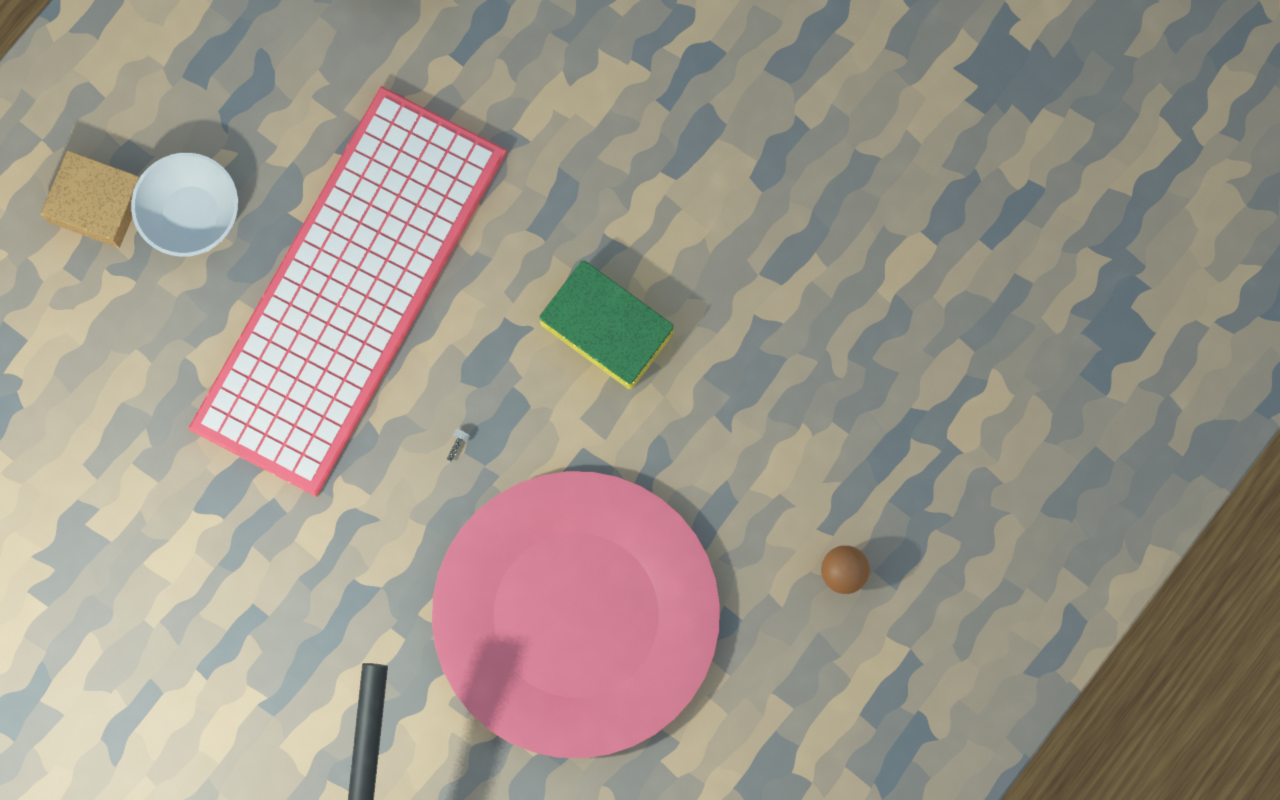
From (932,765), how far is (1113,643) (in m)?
0.19

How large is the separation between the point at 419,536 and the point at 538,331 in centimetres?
21.3

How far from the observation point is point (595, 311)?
256.0 centimetres

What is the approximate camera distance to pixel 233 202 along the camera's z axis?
258.6cm

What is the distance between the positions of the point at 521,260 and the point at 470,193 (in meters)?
0.08

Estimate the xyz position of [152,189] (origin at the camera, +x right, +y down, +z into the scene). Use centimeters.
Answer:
(-44.0, -19.0, 259.8)

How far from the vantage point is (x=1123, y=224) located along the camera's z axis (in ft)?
8.54

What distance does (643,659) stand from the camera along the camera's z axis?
253.0cm

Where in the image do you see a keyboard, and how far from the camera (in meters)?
[348,291], 2.579 meters

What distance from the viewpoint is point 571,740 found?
250.8 cm

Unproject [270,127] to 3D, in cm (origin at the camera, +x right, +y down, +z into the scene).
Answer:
(-33.7, -24.9, 262.5)

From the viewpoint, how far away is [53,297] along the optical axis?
2.60 metres

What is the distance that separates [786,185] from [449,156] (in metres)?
0.31

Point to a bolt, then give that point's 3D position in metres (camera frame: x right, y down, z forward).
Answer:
(457, 443), at (-0.163, 0.039, 2.561)

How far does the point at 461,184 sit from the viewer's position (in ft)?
8.52

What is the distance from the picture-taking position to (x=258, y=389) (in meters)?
2.56
